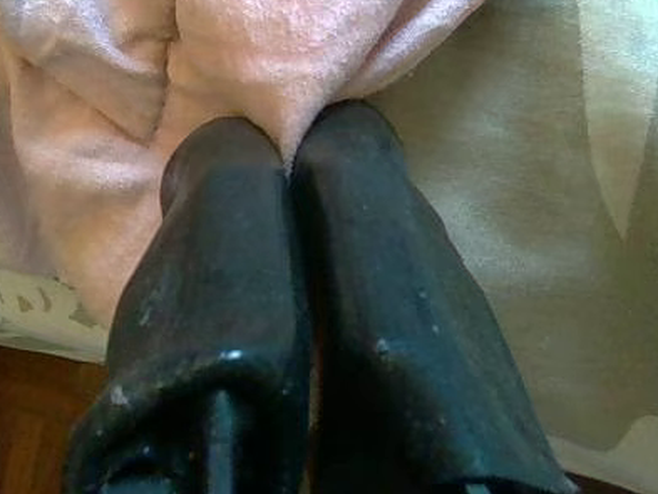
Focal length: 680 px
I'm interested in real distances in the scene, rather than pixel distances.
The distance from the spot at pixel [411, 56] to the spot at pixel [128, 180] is 5 centimeters.
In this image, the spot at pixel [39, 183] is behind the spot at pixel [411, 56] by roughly 2 centimeters.
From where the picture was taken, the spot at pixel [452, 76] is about 9 centimeters away.
